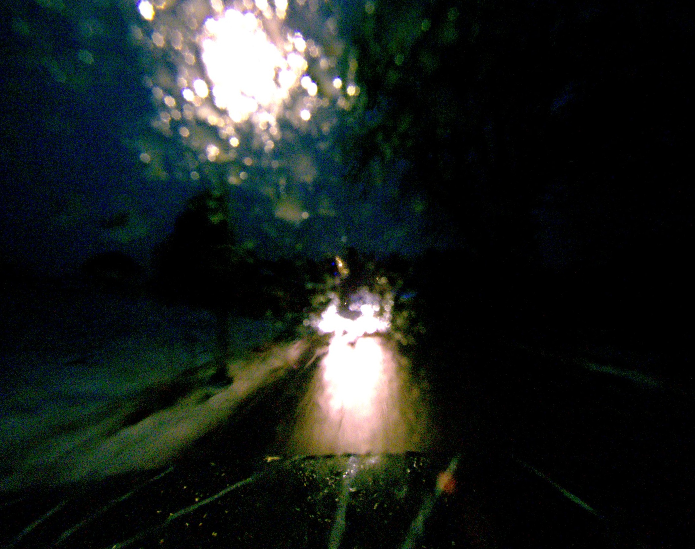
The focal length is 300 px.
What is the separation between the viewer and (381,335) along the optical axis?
1365cm

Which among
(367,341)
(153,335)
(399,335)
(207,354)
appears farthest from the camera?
(153,335)

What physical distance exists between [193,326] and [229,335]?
4174 millimetres

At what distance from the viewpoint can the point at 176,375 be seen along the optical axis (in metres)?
8.23

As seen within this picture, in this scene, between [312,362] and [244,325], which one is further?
[244,325]

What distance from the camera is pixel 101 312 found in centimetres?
2280

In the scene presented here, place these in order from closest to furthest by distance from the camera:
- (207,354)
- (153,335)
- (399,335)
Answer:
(207,354), (399,335), (153,335)

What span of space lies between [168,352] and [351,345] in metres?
6.77

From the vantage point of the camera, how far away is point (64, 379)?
298 inches

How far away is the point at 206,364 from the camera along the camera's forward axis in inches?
378

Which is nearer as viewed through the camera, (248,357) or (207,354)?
(248,357)

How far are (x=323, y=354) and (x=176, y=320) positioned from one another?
1660 cm

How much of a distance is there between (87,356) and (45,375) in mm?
2305

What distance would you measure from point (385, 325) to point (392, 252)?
33100mm

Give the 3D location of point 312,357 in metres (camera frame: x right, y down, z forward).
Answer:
(-1.06, 2.49, 9.05)

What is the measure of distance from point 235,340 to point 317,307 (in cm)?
3628

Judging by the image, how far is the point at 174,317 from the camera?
74.9 feet

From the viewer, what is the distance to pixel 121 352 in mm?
10936

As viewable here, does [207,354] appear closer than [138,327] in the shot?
Yes

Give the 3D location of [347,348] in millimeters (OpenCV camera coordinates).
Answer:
(11, 2533, 10265)

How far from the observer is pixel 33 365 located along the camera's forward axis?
28.2 feet

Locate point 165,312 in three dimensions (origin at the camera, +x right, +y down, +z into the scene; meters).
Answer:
(-15.37, 3.26, 26.08)

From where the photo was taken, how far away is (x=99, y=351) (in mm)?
10807
